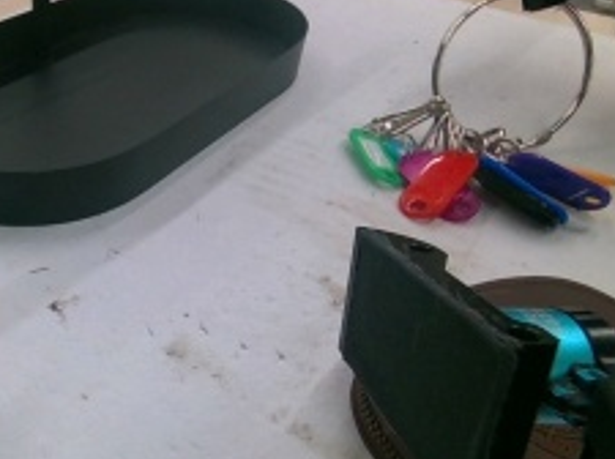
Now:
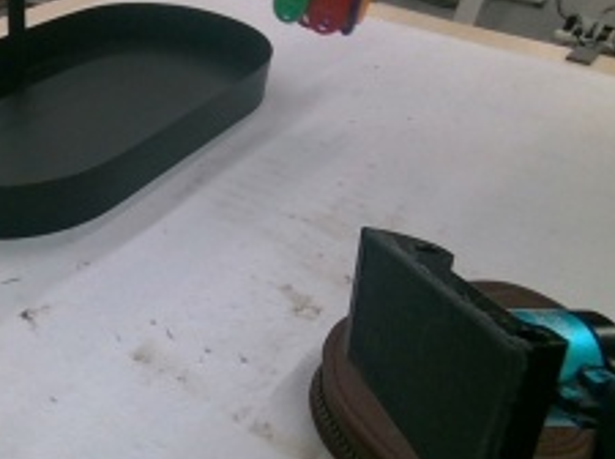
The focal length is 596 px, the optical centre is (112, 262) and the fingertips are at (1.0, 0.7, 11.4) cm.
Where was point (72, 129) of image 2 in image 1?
[99, 109]
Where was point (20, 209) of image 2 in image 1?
[46, 195]
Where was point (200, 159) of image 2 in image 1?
[233, 141]
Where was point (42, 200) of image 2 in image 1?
[68, 186]
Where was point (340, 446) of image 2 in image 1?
[386, 452]
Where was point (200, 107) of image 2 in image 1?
[233, 87]
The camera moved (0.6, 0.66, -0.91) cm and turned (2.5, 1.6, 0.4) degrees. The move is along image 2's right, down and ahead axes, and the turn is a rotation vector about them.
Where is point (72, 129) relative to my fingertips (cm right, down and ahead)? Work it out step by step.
Match in image 1: (99, 109)
Lens distortion: small, but the shift is too small to rely on once the turn is undone
Depth by eye ≈ 36.6 cm
Right of the camera = (x - centre x) · depth / focal length = (72 - 112) · 36.6 / 596 = -2.5 cm
Down from the camera = (y - centre y) · depth / focal length = (129 - 262) · 36.6 / 596 = -8.2 cm
From the fingertips = (right, down, depth) - fingertips = (-2.5, -8.2, 36.6) - (1.0, 0.7, 11.4) = (-3.5, -8.9, 25.2) cm
Would the fingertips close on that exact spot? no
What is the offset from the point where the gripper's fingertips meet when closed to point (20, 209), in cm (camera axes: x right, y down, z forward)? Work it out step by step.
Match in image 1: (46, 195)
Lens distortion: small
With the camera's turn undone = (46, 195) rotated by (-2.5, -1.6, -0.4) degrees = (29, 222)
Shift in y = 222 - 209 = 13 px
Pixels from centre = 222 - 262 = -40 px
Depth = (focal length · move down - pixels from centre · move ahead) / shift = (596 · 0.66 - (-40) · (-0.91)) / 13 = (393.36 - 36.4) / 13 = 356.96 / 13 = 27.5 cm
Right of the camera = (x - centre x) · depth / focal length = (20 - 112) · 27.5 / 596 = -4.2 cm
Down from the camera = (y - centre y) · depth / focal length = (209 - 262) · 27.5 / 596 = -2.4 cm
From the fingertips = (right, down, depth) - fingertips = (-4.2, -2.4, 27.5) - (1.0, 0.7, 11.4) = (-5.2, -3.1, 16.1) cm
Would the fingertips close on that exact spot? no
